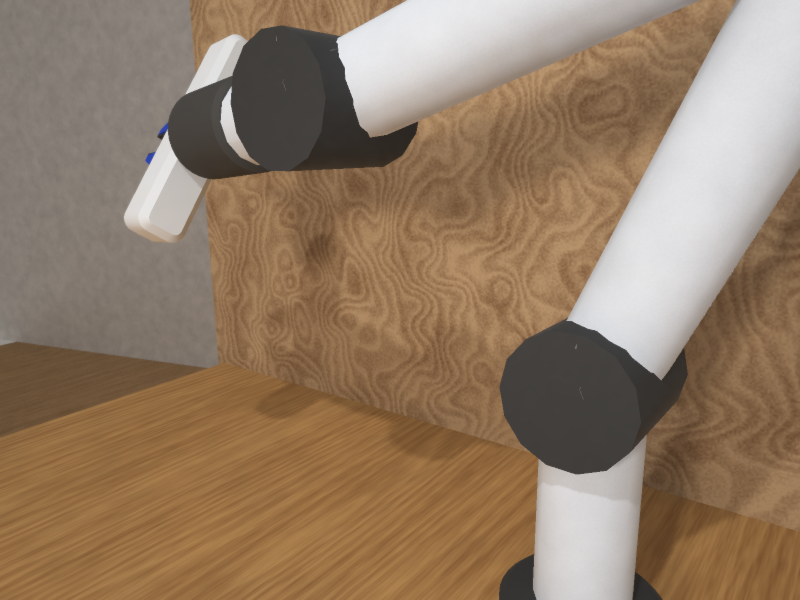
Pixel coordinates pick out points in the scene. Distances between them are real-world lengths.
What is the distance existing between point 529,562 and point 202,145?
0.31m

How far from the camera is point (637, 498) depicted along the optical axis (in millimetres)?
305

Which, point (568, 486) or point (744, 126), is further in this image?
point (568, 486)

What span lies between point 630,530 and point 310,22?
1.754 feet

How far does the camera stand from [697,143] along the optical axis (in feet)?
0.79

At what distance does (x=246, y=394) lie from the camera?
710mm

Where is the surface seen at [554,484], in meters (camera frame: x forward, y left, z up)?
(0.308, -0.075, -0.089)

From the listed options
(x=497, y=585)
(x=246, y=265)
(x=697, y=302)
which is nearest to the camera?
(x=697, y=302)

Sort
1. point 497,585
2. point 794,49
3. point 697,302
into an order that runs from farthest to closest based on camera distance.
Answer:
point 497,585
point 697,302
point 794,49

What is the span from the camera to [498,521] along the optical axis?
1.526 feet

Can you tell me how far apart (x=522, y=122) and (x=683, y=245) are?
29.0cm

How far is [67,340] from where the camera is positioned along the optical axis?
3926 mm

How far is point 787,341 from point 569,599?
0.24 meters

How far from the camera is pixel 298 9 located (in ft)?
2.06

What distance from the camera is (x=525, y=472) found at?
53.5 centimetres

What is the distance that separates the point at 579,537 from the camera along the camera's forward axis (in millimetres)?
304

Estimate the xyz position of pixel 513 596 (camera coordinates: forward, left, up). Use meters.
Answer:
(0.337, -0.060, -0.157)

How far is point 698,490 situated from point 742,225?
1.027 ft

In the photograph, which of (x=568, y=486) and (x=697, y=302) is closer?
(x=697, y=302)

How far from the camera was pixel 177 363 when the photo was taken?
3.64 m

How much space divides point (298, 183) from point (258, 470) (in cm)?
30.0

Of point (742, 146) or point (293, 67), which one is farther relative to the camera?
point (293, 67)

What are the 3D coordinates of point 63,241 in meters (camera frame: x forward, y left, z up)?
(3.754, 1.980, 0.344)
